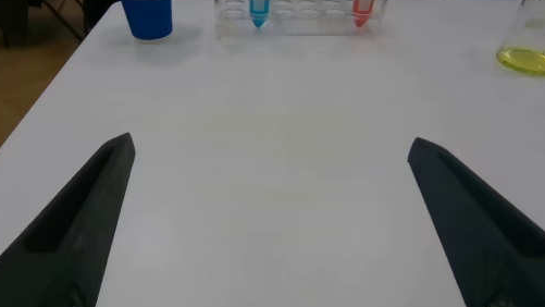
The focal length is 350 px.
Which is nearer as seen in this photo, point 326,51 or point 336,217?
point 336,217

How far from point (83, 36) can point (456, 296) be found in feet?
8.026

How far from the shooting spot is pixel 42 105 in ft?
1.203

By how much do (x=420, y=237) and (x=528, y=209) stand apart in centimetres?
10.0

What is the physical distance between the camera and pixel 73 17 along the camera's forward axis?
7.641 ft

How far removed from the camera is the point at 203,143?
33.4cm

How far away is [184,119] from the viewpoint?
1.186 feet

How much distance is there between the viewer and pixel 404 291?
236 mm

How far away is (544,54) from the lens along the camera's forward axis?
17.36 inches

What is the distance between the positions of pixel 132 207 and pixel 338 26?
1.329 ft

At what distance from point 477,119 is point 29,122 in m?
0.467

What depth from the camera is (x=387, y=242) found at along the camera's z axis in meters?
0.264

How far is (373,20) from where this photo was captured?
553 millimetres

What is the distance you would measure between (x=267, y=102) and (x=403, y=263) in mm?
216

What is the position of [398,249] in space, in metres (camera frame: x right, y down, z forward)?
(0.090, 0.069, 0.260)

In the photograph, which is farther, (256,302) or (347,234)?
(347,234)

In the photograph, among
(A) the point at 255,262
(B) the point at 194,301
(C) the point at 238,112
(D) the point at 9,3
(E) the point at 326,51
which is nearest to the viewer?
(B) the point at 194,301

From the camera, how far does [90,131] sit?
33.9cm

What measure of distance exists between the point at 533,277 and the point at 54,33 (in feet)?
8.701

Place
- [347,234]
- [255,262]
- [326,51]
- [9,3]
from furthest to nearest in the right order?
[9,3]
[326,51]
[347,234]
[255,262]

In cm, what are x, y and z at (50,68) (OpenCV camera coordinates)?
(-122.2, -47.2, 183.3)

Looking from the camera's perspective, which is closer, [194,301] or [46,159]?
[194,301]

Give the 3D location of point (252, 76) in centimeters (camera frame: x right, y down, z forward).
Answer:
(-2.5, -9.4, 43.1)
